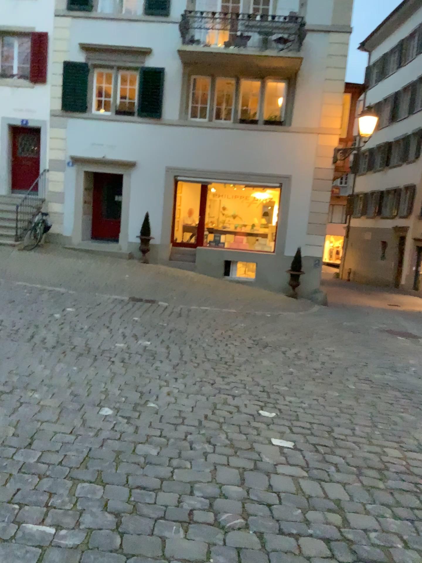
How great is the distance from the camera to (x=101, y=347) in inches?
187

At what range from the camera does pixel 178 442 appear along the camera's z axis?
2.91 meters

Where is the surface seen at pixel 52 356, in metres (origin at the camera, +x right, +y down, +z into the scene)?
(-1.40, 0.72, 4.18)

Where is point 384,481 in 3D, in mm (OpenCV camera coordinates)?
(1050, 1241, 2822)

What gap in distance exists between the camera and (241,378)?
4.51 m

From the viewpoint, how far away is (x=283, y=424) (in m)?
3.48

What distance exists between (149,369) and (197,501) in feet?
6.89

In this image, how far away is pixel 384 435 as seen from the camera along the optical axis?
3.61 m

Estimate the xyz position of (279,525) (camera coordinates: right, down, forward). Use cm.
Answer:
(33, 118, 221)

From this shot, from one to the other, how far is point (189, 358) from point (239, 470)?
228 centimetres

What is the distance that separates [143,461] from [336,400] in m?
2.26

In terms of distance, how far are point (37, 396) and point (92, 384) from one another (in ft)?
1.61

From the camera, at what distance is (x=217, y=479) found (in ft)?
8.30

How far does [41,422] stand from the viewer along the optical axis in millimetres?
2873

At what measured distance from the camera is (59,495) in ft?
7.16

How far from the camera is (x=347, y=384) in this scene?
4801 millimetres
